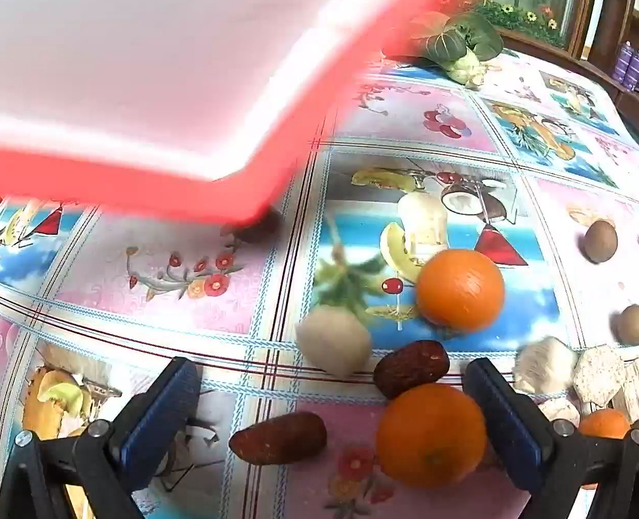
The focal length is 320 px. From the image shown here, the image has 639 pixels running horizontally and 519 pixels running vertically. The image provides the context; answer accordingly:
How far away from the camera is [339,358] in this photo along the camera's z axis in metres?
0.100

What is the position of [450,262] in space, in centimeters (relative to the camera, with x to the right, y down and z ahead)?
(4.6, 0.1, 10.5)

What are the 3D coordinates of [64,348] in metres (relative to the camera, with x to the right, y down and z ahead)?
(-0.127, 0.042, 0.114)

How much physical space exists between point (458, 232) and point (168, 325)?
147 millimetres

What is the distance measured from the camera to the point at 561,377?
0.086 m

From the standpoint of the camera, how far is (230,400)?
0.105 meters

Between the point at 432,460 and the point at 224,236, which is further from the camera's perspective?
the point at 224,236

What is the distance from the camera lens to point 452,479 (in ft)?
0.222

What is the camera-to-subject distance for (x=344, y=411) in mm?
103

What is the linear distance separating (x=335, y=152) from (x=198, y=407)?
0.164 meters

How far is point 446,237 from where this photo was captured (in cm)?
15.2

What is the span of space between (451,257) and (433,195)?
7.5 cm

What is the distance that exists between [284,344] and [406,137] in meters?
0.167

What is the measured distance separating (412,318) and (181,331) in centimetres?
9.7

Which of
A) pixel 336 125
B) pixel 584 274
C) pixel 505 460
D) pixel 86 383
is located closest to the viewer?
pixel 505 460

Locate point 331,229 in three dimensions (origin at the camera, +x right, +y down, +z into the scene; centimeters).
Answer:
(0.6, -1.4, 15.5)

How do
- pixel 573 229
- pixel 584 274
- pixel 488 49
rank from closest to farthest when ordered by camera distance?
1. pixel 584 274
2. pixel 573 229
3. pixel 488 49

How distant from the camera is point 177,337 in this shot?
4.78 inches

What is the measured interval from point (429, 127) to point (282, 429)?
8.88 inches

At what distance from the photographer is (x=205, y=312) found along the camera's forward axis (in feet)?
0.423

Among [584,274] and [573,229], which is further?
[573,229]

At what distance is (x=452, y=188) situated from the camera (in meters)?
0.174

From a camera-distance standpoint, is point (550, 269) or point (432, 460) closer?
point (432, 460)
